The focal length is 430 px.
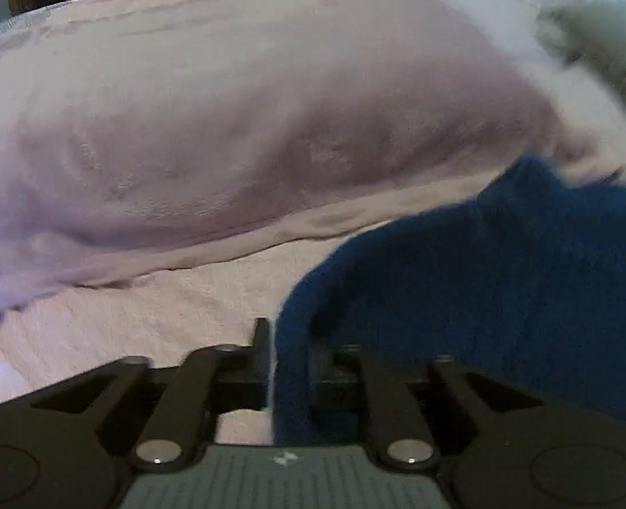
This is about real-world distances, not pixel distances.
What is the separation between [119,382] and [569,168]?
0.429 meters

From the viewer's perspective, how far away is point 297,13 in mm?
371

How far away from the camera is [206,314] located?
274mm

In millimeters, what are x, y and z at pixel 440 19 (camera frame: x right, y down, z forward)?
(133, -234, 381)

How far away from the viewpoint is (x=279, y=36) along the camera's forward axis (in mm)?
341

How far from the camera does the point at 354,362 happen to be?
10.2 cm

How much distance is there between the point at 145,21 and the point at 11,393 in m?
0.364

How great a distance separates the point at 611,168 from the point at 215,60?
40.7cm

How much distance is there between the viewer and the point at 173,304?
0.277 m

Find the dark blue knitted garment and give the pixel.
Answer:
(552, 283)

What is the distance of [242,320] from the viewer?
0.893ft

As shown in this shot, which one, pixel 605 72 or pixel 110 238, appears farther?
pixel 605 72

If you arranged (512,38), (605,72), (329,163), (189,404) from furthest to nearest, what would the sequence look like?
(512,38) → (605,72) → (329,163) → (189,404)

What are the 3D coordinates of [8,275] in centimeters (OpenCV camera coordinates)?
(-23.0, 2.0, 27.2)

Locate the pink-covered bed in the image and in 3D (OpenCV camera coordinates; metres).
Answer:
(121, 317), at (-0.127, 0.043, 0.269)

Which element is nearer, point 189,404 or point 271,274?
point 189,404

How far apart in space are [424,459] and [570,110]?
0.526 m

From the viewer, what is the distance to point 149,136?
0.289 metres

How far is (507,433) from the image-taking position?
65 mm
